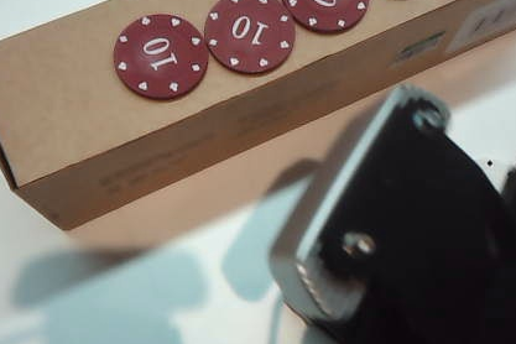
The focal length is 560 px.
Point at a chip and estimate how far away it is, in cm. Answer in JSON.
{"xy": [161, 56], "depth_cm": 23.3}
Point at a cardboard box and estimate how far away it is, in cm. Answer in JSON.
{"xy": [83, 146], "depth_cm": 22.3}
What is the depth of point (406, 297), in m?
0.158
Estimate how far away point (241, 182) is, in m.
0.293
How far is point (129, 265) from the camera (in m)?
0.278
